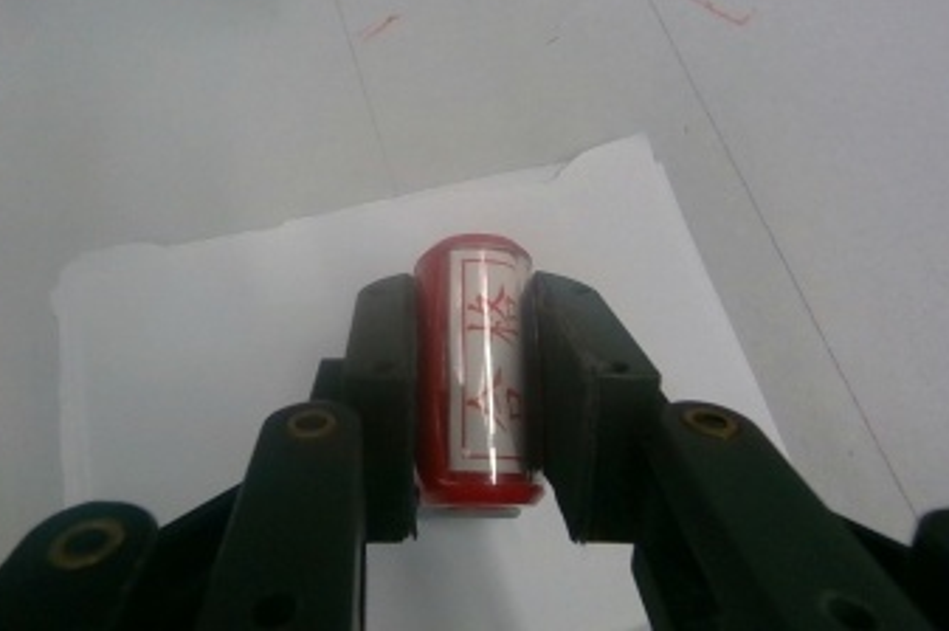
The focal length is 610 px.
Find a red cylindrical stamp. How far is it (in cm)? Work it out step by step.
Position in the image: (474, 269)
Endpoints: (468, 234), (481, 507)
Size in pixels = sqrt((481 - 468)^2 + (507 - 234)^2) = 273 px
True size ≈ 4.1 cm
Distance = focal length * true size / size in pixels = 610 * 4.1 / 273 = 9.2 cm
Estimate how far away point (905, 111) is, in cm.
17.5
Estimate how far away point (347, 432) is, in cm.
6.9
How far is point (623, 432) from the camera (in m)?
0.073
